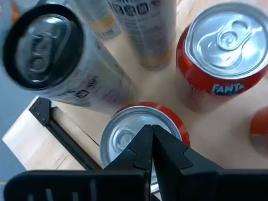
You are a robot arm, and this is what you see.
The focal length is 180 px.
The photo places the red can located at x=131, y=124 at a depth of 12 cm.
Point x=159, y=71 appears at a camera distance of 25 cm.
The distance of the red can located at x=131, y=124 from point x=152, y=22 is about 8 cm.
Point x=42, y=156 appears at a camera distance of 42 cm.
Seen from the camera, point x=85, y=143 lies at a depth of 41 cm.
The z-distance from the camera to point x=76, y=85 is 11 cm.
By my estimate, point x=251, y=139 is 21 cm from the camera.
